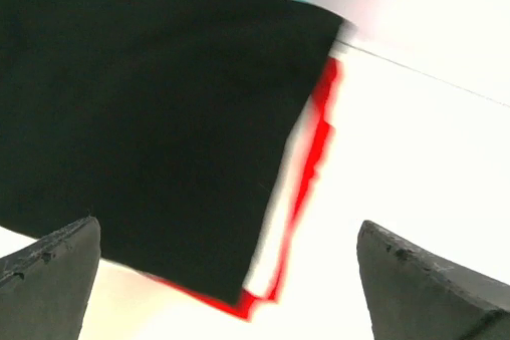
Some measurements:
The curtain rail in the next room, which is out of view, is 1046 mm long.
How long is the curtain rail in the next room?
1046 mm

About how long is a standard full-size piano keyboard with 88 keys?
A standard 88-key piano keyboard is about 1.2 metres long.

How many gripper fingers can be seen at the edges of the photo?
Two gripper fingers can be seen.

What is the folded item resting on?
A white surface

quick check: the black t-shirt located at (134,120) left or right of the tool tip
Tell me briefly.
The black t-shirt located at (134,120)? left.

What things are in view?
There is a black cloth-like item with red and white along its edges, a pale surface and two dark gripper fingers.

